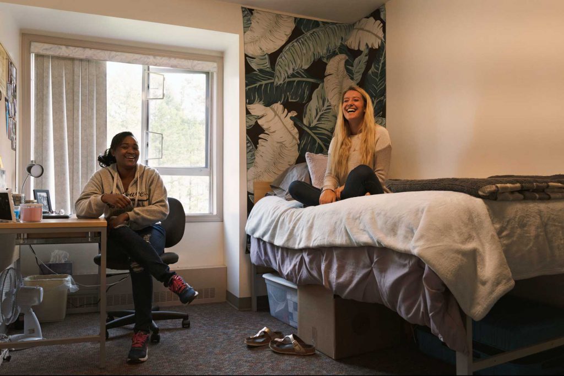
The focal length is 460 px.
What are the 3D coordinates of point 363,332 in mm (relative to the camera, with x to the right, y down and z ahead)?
(390, 690, 2176)

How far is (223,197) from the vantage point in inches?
146

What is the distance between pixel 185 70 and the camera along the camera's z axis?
3727mm

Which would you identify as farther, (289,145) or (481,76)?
(289,145)

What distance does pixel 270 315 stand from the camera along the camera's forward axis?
302cm

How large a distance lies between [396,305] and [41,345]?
1.55m

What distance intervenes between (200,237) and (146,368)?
1646mm

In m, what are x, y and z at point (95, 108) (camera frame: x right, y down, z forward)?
(-1.38, -0.59, 3.38)

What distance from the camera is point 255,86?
11.2 feet

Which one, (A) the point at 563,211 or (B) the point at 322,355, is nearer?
(A) the point at 563,211

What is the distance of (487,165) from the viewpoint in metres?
2.58

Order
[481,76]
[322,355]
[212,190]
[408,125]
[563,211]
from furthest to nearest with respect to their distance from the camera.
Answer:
[212,190] > [408,125] > [481,76] > [322,355] > [563,211]

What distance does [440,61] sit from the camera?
293 centimetres

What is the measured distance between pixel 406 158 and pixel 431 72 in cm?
60

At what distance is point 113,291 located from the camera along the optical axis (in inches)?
127

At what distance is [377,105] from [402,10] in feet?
2.28

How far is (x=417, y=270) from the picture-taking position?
1.58 metres

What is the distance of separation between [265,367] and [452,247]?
103cm

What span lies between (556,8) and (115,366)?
268cm

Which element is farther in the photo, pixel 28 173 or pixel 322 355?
pixel 28 173

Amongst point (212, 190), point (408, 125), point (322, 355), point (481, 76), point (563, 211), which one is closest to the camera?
point (563, 211)

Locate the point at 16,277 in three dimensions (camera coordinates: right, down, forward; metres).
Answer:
(-1.43, 0.48, 2.46)

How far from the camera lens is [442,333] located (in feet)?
4.87
